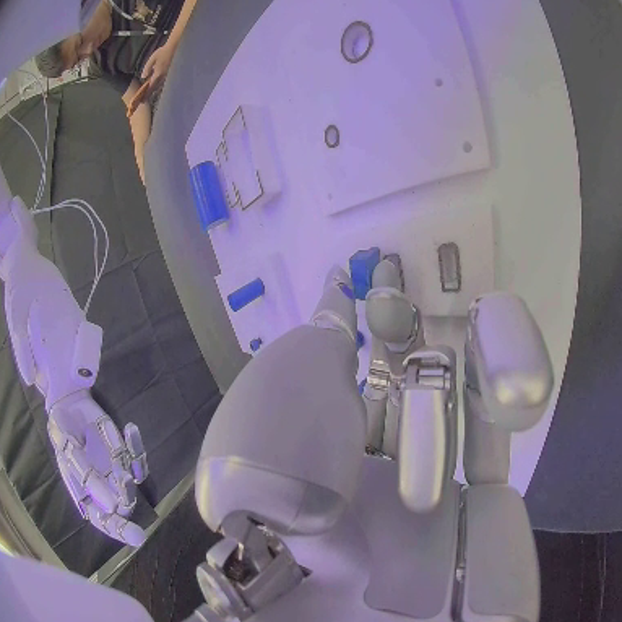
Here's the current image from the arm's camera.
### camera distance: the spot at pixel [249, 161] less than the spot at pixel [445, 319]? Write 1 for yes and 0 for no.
0

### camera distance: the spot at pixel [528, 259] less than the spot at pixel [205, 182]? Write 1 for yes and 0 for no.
1

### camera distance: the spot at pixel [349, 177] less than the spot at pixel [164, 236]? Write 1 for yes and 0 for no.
1

